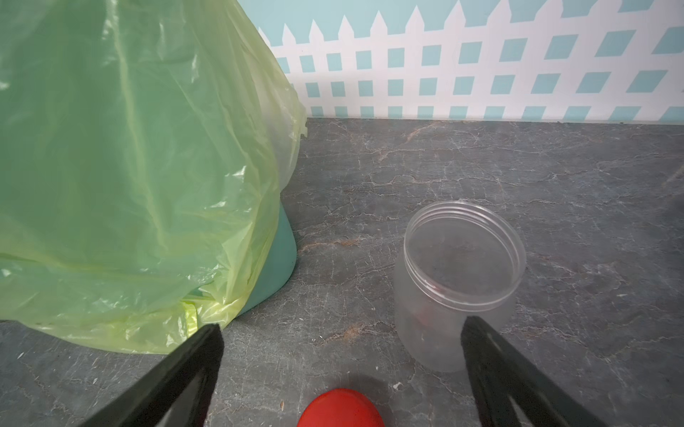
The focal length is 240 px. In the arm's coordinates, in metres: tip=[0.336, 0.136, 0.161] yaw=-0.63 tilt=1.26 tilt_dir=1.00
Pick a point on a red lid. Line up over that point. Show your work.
Red lid: pixel (340, 406)
Spot straight below the gripper: (364, 402)
Error right in the image ≈ -0.018 m
Error up in the image ≈ -0.002 m
Image right, in the arm's axes = (cos(yaw), sin(yaw)) = (cos(-0.63), sin(-0.63)) = (0.808, -0.589)
Image up, in the arm's axes = (-sin(yaw), cos(yaw)) = (0.589, 0.808)
Move = error right × image right + error up × image up = -0.018 × (0.808, -0.589) + (-0.002) × (0.589, 0.808) = (-0.016, 0.009) m
Target = tip + move = (0.336, 0.136) + (-0.016, 0.009) = (0.320, 0.145) m
Distance to move = √((-0.016)² + 0.009²) = 0.018 m
Lined up before the move (within 0.02 m)? 0.018 < 0.02, so yes
